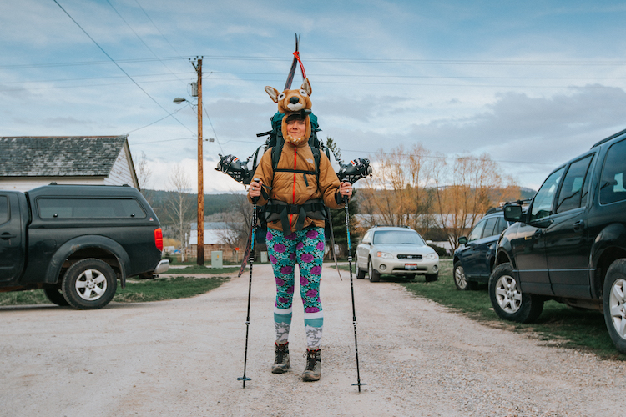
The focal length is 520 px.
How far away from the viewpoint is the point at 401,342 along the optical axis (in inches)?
230

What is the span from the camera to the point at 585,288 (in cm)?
527

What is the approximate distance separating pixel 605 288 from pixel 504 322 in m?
2.61

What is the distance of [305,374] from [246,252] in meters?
1.36

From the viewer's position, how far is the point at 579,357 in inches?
193

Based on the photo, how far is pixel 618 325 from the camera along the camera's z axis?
4.70m

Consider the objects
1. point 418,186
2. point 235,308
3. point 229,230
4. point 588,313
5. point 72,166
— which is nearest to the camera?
point 588,313

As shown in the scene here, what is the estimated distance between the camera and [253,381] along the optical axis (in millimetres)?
4184

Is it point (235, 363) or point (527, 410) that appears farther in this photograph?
point (235, 363)

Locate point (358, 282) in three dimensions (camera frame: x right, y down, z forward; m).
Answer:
(1.36, 2.21, 15.61)

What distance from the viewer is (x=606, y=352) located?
16.4 ft

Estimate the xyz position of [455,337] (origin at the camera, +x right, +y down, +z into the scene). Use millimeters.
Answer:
(1685, 1527, 6172)

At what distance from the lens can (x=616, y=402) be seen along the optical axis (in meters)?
3.48

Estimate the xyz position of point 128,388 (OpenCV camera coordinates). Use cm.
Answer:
(-140, 137, 396)

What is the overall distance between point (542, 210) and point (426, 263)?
824 cm

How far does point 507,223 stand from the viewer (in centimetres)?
1050

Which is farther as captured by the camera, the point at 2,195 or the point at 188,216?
the point at 188,216

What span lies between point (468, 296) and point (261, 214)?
7237 millimetres

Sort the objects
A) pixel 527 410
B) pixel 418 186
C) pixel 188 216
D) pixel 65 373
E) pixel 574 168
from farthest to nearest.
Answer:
pixel 188 216 > pixel 418 186 > pixel 574 168 > pixel 65 373 > pixel 527 410

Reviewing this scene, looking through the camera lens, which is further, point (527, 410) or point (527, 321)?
point (527, 321)

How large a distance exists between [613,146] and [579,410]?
3.01m

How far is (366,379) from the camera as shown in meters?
4.20

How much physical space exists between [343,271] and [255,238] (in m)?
16.8
